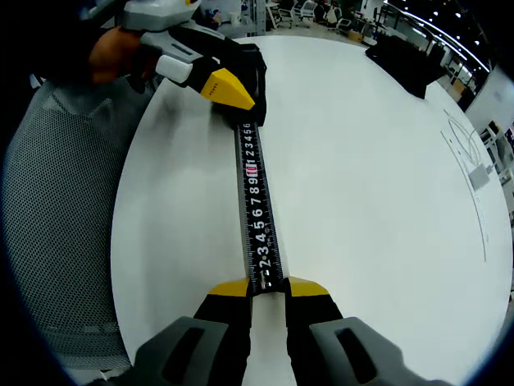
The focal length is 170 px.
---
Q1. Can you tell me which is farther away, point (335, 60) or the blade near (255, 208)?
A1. point (335, 60)

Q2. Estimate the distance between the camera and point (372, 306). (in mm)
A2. roughly 105 millimeters

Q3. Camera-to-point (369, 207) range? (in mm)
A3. roughly 144 millimeters

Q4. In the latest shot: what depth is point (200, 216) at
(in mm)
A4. roughly 149 millimeters

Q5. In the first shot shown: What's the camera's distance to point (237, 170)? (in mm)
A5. roughly 164 millimeters

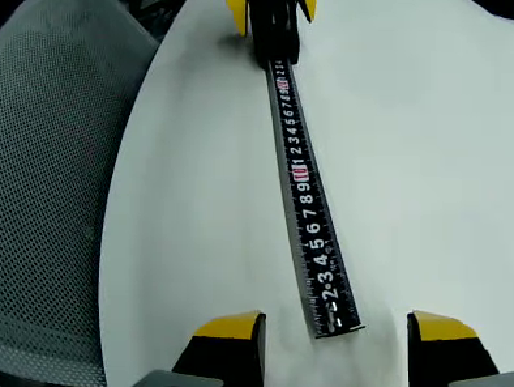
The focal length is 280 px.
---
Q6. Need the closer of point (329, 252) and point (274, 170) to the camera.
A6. point (329, 252)

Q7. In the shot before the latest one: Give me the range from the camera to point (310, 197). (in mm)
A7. roughly 151 millimeters

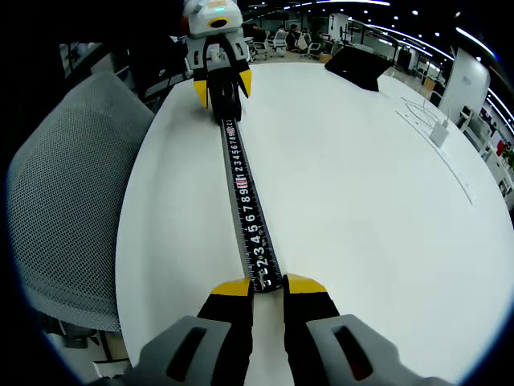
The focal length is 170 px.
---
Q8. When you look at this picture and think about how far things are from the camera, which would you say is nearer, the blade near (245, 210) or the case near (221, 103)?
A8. the blade

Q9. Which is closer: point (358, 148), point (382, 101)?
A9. point (358, 148)

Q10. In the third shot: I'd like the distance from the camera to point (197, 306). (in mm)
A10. roughly 114 millimeters

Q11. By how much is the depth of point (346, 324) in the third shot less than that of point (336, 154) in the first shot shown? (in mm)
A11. 121 millimeters

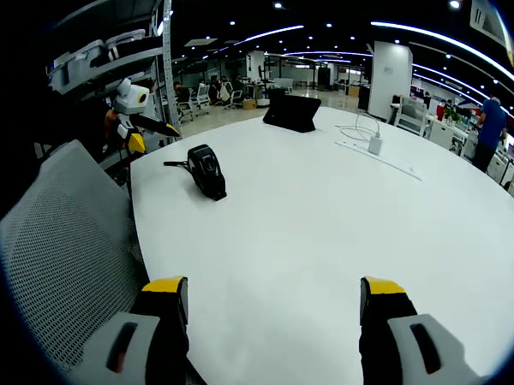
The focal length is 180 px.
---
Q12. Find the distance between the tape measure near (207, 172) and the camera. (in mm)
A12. roughly 318 millimeters

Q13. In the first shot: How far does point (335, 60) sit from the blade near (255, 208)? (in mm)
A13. roughly 398 millimeters

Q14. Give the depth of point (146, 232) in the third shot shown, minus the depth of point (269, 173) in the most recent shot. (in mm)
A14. -242 millimeters

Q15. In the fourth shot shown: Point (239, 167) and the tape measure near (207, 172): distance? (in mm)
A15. roughly 117 millimeters

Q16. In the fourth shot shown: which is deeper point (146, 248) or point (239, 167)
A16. point (239, 167)

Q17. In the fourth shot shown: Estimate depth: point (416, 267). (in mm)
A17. roughly 169 millimeters

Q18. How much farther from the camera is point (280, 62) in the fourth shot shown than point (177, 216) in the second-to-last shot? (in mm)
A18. 4925 millimeters

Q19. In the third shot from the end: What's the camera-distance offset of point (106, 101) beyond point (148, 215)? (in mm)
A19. roughly 79 millimeters

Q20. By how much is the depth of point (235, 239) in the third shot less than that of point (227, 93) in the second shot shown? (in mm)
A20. 108 millimeters

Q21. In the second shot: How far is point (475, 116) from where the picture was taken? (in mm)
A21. roughly 180 millimeters

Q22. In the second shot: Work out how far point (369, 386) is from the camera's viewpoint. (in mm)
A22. roughly 115 millimeters

